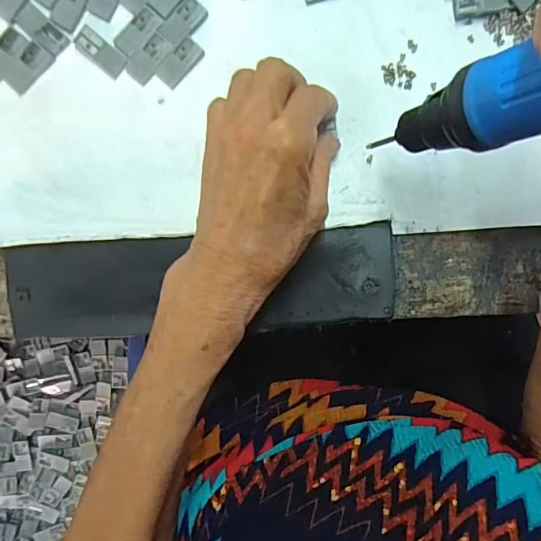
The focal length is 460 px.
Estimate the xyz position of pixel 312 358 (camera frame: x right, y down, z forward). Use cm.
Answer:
(3.7, 7.4, 37.4)

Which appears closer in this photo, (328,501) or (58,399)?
(328,501)

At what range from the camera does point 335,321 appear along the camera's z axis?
265mm

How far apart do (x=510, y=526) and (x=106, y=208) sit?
273 millimetres

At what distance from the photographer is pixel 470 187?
265 millimetres

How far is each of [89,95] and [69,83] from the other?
12mm

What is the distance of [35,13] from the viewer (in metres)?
0.283

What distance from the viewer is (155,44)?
279mm

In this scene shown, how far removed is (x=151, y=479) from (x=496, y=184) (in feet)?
0.809

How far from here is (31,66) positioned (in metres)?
0.281

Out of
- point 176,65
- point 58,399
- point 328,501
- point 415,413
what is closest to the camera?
point 328,501

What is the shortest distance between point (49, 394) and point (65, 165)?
0.810 feet

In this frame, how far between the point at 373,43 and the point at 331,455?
0.813 ft

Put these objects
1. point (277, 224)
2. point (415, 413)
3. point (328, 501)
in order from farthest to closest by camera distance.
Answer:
point (415, 413), point (328, 501), point (277, 224)

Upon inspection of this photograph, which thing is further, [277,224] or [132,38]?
[132,38]

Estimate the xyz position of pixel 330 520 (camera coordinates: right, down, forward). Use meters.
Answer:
(0.033, 0.133, 0.231)

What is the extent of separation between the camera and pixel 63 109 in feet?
0.929

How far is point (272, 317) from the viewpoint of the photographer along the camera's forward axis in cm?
26.0

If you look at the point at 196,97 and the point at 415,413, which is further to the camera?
the point at 415,413

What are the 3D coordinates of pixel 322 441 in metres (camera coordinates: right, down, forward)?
(0.035, 0.113, 0.291)

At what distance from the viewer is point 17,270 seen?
268mm

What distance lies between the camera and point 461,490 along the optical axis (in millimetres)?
229

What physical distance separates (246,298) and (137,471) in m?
0.100
